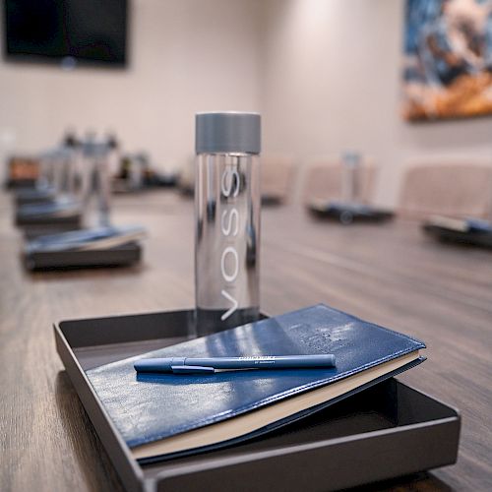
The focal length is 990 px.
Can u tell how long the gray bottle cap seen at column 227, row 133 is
Best guess, 5.7 cm.
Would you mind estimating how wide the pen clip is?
Somewhere near 0.5 cm.
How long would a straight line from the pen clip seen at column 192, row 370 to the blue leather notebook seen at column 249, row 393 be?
Estimated: 6.4 cm.
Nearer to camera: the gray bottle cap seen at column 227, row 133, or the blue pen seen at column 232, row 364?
That would be the blue pen.
